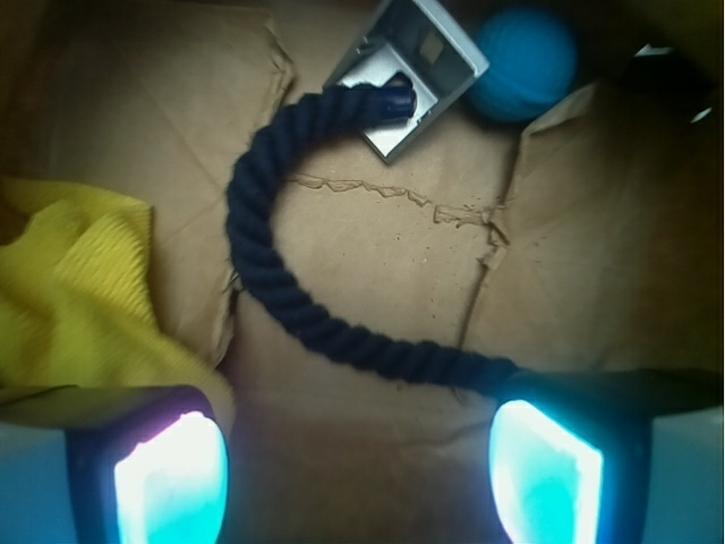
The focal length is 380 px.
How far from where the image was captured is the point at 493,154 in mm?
161

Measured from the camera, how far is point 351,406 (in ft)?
0.546

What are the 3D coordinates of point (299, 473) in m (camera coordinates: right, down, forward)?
(-0.020, 0.087, 0.163)

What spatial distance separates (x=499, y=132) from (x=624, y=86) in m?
0.054

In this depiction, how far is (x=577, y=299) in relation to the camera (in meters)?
0.161

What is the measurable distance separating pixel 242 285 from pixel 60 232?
0.071 meters

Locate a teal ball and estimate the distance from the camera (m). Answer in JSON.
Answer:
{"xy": [523, 62], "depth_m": 0.126}

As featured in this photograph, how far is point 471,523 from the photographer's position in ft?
0.562

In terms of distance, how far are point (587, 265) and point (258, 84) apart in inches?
6.50

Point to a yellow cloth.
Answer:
(79, 295)

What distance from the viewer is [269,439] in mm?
162

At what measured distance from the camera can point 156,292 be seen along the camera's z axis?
0.519 feet

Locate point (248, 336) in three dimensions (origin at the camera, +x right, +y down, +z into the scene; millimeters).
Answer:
(-42, 26, 162)

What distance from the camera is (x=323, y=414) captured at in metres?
0.165

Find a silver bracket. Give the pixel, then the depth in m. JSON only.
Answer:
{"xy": [410, 70], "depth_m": 0.148}

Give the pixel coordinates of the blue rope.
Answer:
(297, 292)

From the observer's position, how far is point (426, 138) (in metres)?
0.162

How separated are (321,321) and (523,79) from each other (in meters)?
0.118
